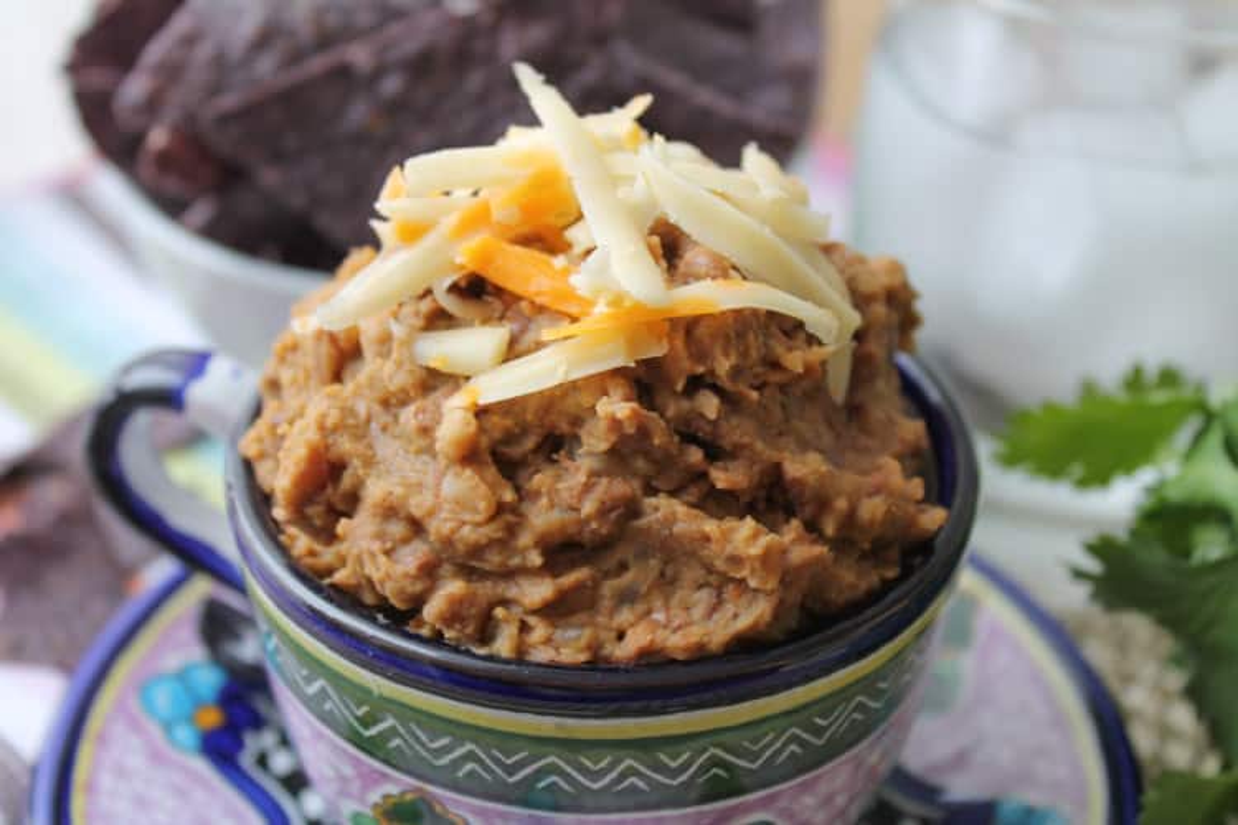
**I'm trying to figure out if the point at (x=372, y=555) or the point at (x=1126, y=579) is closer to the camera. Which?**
the point at (x=372, y=555)

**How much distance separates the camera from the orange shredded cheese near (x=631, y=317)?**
The depth is 0.267 m.

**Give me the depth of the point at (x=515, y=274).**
Estimated at 0.274 m.

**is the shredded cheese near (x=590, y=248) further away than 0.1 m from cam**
yes

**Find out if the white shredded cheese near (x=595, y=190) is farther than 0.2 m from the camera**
yes

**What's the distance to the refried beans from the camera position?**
Around 0.270 m.

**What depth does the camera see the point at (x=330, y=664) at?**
Its depth is about 0.274 m.

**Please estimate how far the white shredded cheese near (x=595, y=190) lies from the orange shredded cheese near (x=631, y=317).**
Approximately 0.021 m.

